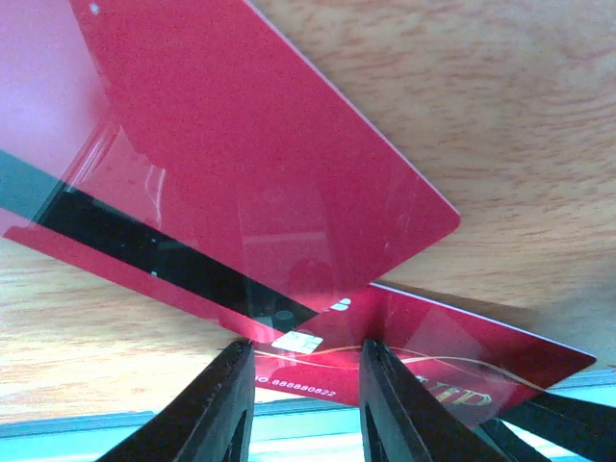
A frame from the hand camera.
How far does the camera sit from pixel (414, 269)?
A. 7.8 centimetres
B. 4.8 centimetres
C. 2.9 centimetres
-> A. 7.8 centimetres
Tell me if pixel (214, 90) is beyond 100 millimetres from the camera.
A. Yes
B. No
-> B. No
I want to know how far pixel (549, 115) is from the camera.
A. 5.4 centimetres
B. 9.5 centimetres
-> A. 5.4 centimetres
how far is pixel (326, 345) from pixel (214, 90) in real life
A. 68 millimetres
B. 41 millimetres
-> A. 68 millimetres
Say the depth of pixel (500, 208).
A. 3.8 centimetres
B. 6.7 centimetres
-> B. 6.7 centimetres
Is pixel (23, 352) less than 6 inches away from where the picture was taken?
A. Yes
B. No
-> A. Yes
